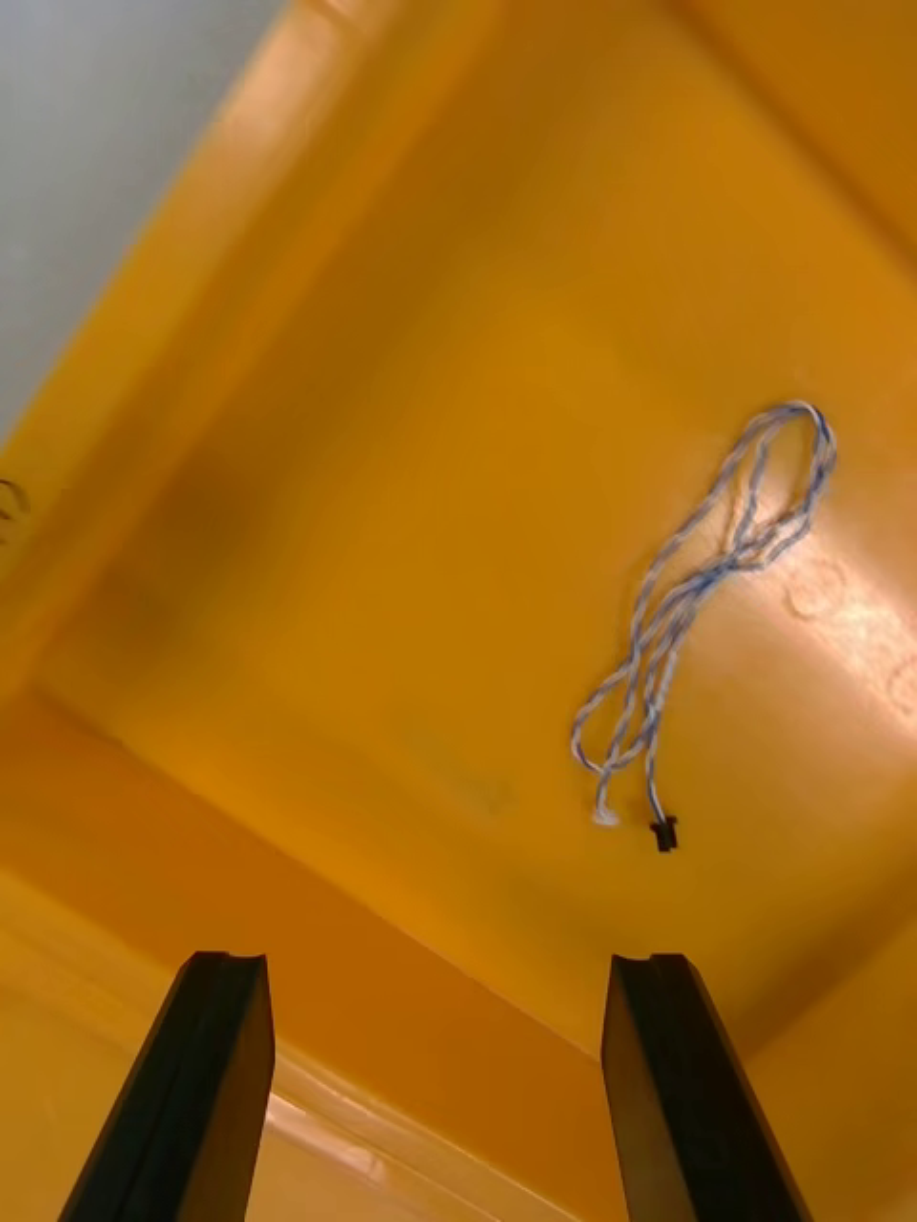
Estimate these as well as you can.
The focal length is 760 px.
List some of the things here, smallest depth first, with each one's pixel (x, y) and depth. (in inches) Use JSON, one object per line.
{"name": "yellow plastic bin", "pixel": [348, 485], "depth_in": 8.9}
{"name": "blue white twisted cable", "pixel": [656, 638], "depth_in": 9.5}

